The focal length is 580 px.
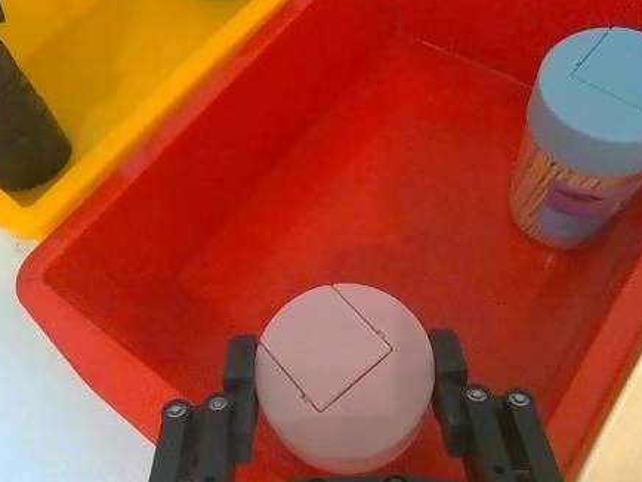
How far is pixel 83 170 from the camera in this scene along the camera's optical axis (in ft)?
0.70

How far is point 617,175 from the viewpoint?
7.63 inches

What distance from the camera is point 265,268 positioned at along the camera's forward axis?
0.26 metres

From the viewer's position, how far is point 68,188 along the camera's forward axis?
0.21 metres

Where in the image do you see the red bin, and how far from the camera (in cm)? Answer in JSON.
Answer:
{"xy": [333, 158], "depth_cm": 28.6}

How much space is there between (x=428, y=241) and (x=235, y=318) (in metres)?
0.09

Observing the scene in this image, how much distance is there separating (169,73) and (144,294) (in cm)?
14.2

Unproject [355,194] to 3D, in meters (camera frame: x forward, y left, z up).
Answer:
(0.276, -0.016, 0.022)

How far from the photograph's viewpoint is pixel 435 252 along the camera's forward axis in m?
0.26

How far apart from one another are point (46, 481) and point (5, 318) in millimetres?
78

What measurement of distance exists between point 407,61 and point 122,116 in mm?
158

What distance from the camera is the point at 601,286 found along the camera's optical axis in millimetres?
233

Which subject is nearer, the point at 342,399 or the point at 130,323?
the point at 342,399

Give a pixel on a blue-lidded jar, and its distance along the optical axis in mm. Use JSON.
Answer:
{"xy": [599, 136], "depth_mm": 181}

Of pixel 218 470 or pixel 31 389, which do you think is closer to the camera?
pixel 218 470

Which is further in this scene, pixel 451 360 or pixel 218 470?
pixel 451 360

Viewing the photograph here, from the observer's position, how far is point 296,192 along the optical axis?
0.28 metres

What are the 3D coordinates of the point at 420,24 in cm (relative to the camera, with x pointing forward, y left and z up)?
(30.1, -5.2, 11.2)

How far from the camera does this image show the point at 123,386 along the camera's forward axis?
176 mm
